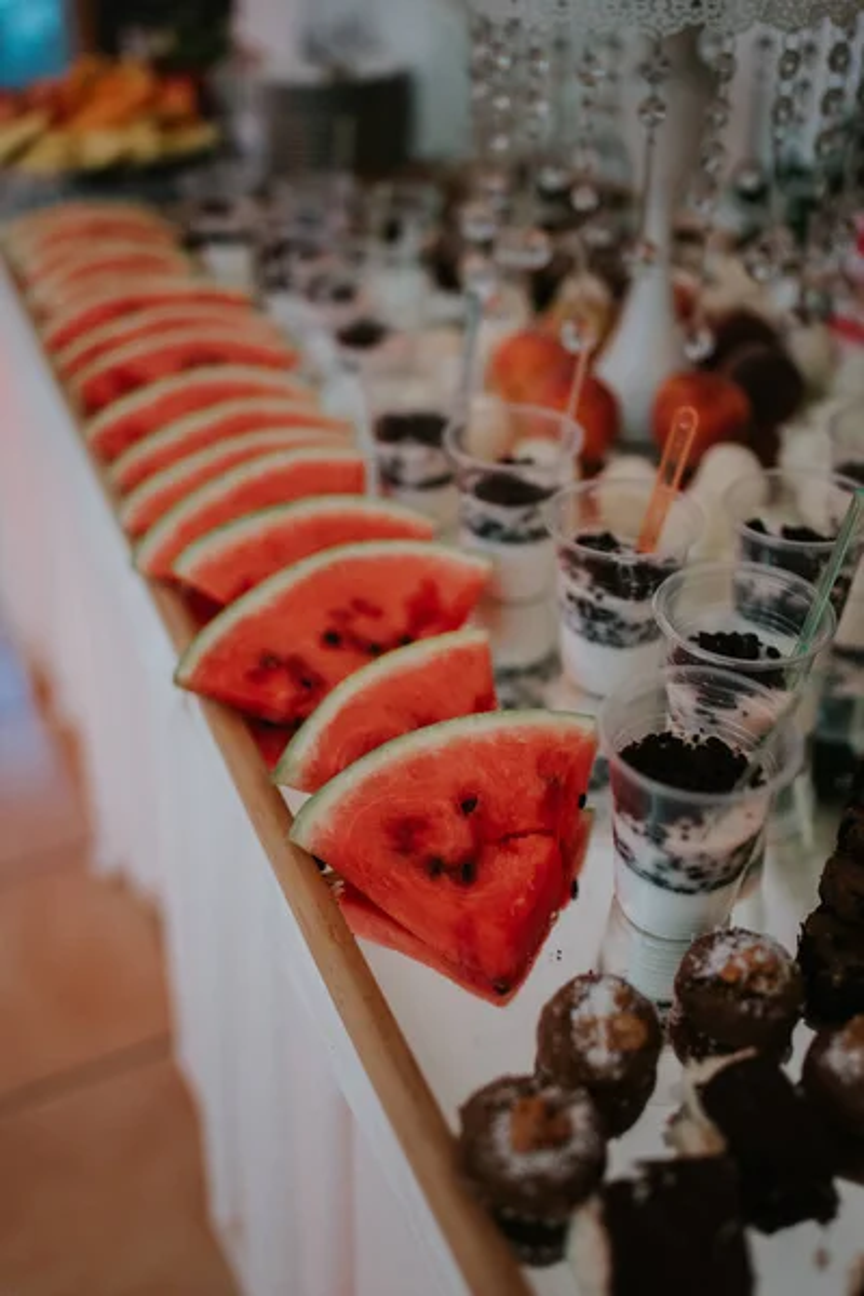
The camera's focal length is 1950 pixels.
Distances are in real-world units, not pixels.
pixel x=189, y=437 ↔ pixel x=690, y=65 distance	34.3 cm
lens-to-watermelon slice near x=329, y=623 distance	91.1 cm
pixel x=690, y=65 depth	106.0 cm
